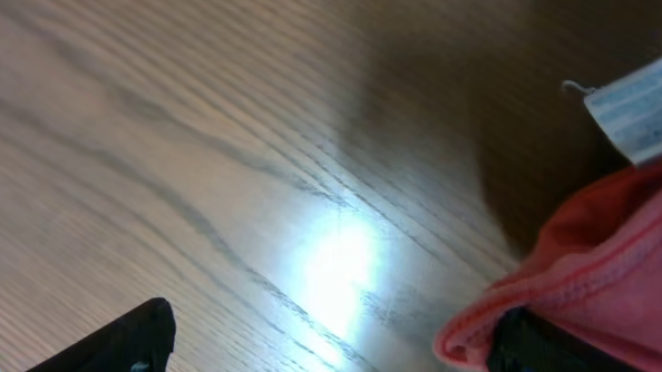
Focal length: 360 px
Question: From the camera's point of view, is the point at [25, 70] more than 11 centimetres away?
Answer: Yes.

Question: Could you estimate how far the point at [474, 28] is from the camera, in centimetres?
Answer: 15.6 centimetres.

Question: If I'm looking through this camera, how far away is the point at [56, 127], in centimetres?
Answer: 22.1 centimetres.

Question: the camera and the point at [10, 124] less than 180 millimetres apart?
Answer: No.

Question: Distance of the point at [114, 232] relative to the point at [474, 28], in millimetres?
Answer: 231 millimetres.

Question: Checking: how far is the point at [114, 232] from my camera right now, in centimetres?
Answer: 22.4 centimetres.

